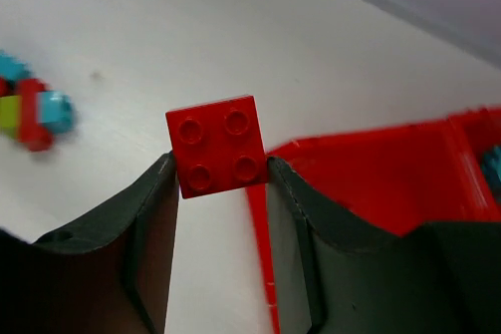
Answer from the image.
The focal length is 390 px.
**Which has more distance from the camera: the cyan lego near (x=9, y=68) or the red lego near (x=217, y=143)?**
cyan lego

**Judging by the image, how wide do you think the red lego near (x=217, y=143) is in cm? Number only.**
3.0

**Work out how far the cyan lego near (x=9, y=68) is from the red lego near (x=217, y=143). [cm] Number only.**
31.8

